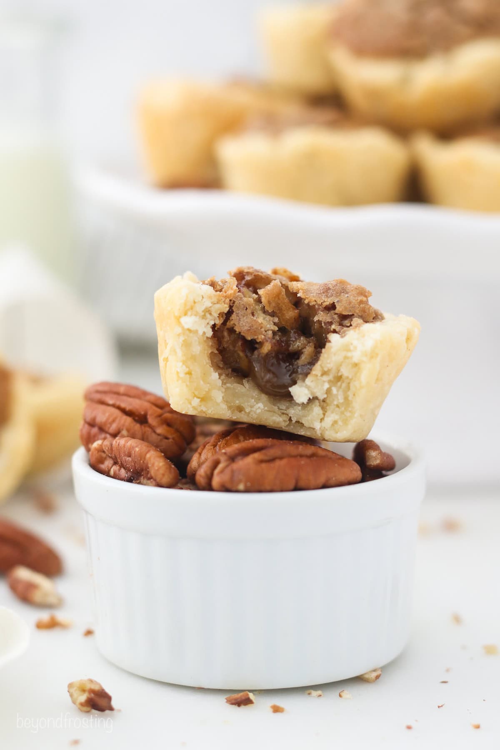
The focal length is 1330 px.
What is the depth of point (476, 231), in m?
0.334
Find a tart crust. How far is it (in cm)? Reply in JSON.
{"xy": [312, 401], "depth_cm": 26.1}
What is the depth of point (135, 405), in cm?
28.0
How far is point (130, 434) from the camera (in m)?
0.273
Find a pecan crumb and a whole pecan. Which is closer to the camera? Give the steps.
Pecan crumb: at (33, 586), depth ≈ 30.6 cm
Whole pecan: at (274, 467), depth ≈ 25.1 cm
Comparison: 25.1 < 30.6
Closer to the camera: whole pecan
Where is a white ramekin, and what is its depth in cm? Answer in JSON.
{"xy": [253, 578], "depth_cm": 25.4}
